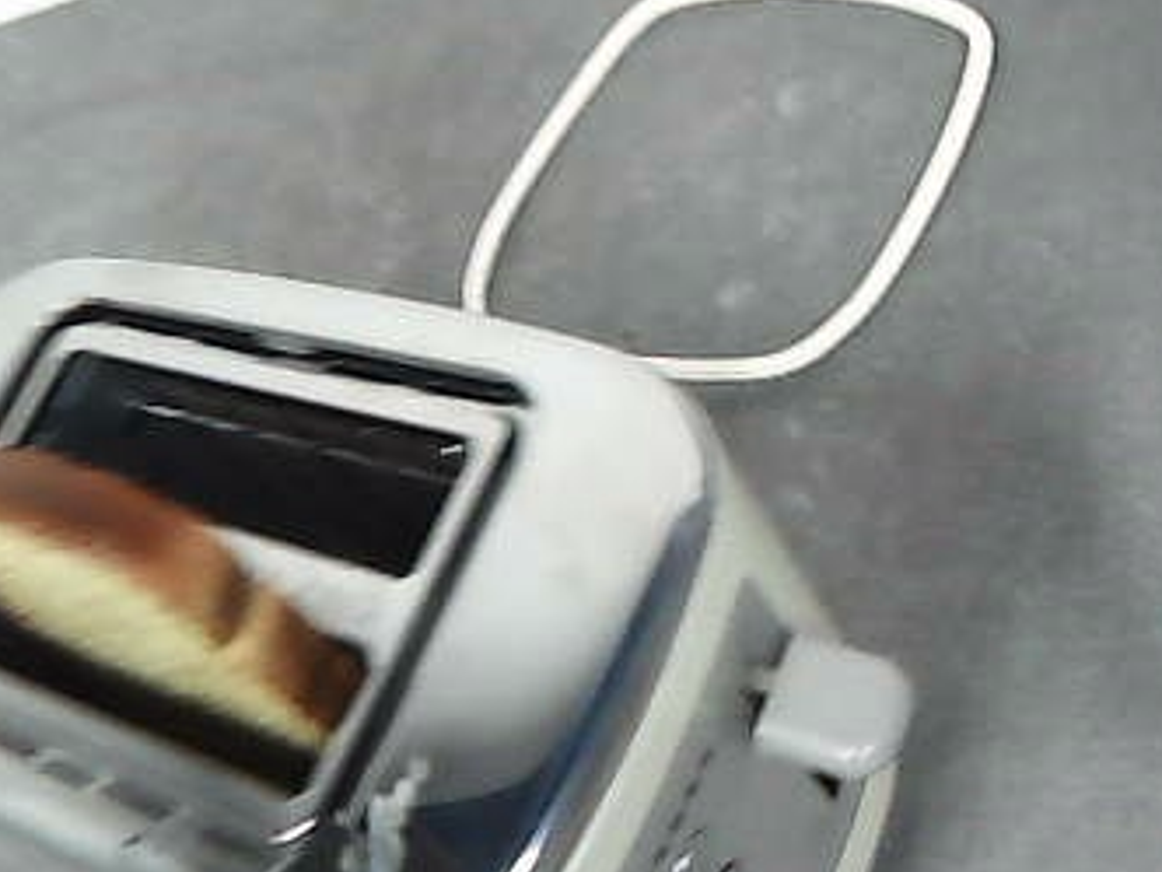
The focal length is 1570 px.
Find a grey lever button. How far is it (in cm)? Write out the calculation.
Location: (834, 716)
Opposite edges: (769, 688), (905, 733)
Size in pixels = sqrt((905 - 769)**2 + (733 - 688)**2) = 143 px
Physical size ~ 2.9 cm
Distance = focal length * physical size / size in pixels = 1570 * 2.9 / 143 = 31.8 cm
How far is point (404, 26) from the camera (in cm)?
71.0
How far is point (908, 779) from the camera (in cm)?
45.2
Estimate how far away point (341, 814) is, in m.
0.32
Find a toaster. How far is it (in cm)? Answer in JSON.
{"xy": [617, 705], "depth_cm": 30.6}
